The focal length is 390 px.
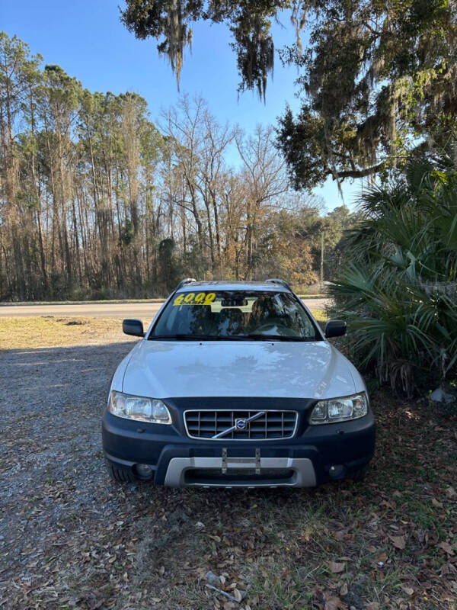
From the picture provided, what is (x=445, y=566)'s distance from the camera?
2.16 meters

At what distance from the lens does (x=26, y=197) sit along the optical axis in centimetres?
3019

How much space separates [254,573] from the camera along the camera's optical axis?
213 cm

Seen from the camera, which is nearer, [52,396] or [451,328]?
[451,328]

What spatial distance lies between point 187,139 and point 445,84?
81.4ft

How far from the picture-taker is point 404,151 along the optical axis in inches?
313

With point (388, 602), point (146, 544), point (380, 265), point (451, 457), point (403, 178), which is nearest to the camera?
point (388, 602)

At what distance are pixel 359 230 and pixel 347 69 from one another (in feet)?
13.8

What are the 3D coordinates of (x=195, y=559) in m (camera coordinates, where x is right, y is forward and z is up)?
(-0.19, 2.24, -1.46)

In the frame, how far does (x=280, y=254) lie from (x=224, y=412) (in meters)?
29.8

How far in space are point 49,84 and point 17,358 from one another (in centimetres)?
2749

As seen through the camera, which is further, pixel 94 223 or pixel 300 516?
pixel 94 223

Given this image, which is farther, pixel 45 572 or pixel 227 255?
pixel 227 255

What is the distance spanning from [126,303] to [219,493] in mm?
21349

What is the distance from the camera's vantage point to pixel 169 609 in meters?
1.91

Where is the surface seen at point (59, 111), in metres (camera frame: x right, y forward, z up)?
(-12.63, 29.03, 14.39)

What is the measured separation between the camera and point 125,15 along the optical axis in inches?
332

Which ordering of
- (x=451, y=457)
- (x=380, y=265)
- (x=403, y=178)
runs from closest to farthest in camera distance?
(x=451, y=457) < (x=380, y=265) < (x=403, y=178)

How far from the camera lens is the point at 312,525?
2.50 meters

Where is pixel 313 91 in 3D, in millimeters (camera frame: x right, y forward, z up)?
(1938, 8891, 4875)

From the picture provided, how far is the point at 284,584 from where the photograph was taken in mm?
2049

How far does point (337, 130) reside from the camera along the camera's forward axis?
32.7 feet

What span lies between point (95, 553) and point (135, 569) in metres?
0.29
